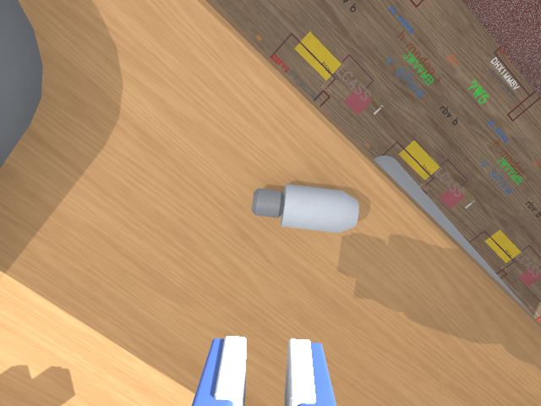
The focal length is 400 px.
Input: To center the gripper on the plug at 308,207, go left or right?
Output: right
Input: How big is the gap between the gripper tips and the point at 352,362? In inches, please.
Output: 5.3 in
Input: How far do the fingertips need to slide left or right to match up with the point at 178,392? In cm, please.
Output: left: 5.7 cm
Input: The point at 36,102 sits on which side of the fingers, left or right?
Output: left
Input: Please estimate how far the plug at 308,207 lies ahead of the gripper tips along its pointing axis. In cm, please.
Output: 7.1 cm
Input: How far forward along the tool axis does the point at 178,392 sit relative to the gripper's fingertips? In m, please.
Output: 0.089 m
